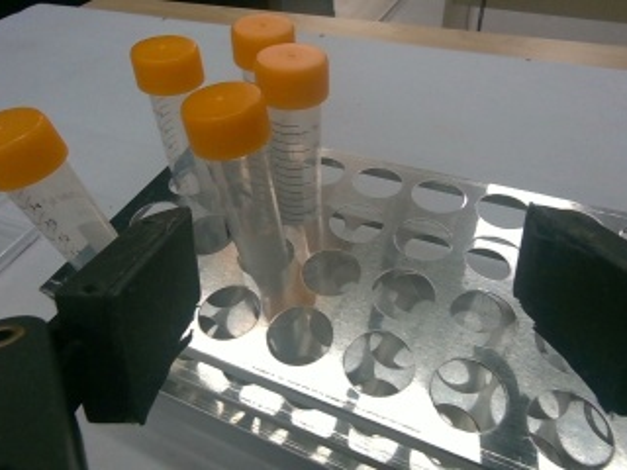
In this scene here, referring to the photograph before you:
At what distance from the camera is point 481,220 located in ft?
0.471

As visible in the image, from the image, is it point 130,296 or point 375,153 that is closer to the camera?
point 130,296

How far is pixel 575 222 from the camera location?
87 millimetres

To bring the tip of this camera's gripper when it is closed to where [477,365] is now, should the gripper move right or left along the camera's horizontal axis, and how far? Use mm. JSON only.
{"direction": "right", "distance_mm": 30}

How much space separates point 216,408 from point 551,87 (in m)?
0.356

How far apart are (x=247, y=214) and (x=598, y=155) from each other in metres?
0.264

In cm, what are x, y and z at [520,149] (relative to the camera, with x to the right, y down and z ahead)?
(14.1, -5.8, 28.6)

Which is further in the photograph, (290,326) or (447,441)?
(290,326)

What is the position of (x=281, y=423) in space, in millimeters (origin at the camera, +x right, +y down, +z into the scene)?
(-8, 48, 108)

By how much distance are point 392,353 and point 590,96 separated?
322 millimetres

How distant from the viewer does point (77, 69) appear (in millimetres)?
416

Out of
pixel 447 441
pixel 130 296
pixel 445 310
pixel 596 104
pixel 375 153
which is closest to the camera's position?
pixel 130 296

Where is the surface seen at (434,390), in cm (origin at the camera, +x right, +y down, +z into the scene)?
(3.0, 3.9, 10.5)

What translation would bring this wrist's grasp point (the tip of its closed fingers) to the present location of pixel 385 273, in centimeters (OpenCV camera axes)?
(1.0, 0.3, 1.8)

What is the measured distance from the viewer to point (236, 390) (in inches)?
4.45

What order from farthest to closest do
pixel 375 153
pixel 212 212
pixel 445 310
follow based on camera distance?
1. pixel 375 153
2. pixel 212 212
3. pixel 445 310

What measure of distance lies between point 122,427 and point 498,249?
0.533 ft

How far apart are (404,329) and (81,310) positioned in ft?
0.263

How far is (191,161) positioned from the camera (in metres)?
0.156

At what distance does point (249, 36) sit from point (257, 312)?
0.279ft

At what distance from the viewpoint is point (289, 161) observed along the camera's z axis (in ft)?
0.441

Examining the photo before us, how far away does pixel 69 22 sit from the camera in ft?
1.660

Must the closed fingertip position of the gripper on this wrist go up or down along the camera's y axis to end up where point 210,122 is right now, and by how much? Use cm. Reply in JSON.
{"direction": "up", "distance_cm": 3.4}

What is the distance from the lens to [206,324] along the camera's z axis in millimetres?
124

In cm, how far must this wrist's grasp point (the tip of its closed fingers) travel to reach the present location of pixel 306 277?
2.5

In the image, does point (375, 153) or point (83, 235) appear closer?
point (83, 235)

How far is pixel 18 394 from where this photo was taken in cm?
5.4
